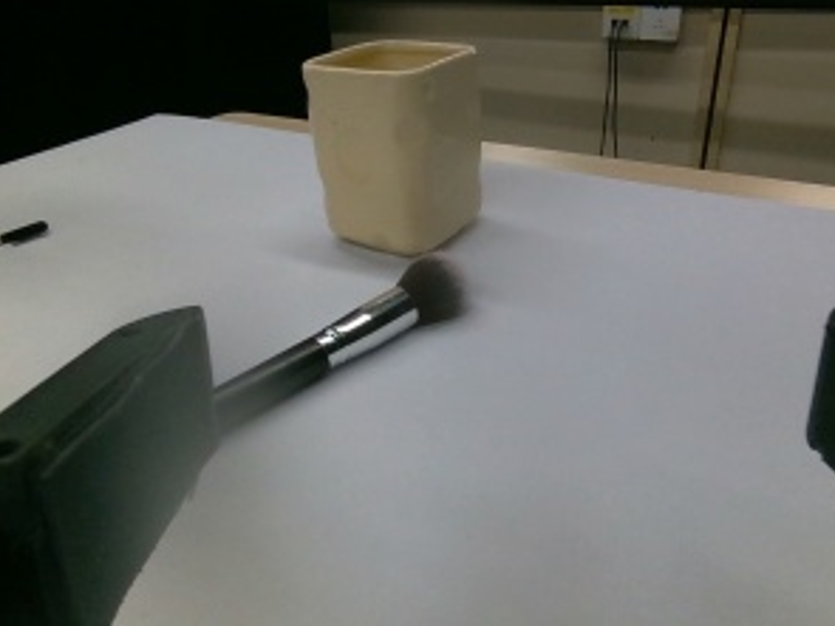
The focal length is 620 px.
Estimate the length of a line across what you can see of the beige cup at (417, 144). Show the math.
True size ≈ 9.4 cm
Endpoints: (318, 156), (479, 138)
Apparent size = √((479 - 318)² + (156 - 138)²) = 162 px
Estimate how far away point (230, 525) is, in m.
0.209
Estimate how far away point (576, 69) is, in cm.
151.1
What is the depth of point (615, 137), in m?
1.554
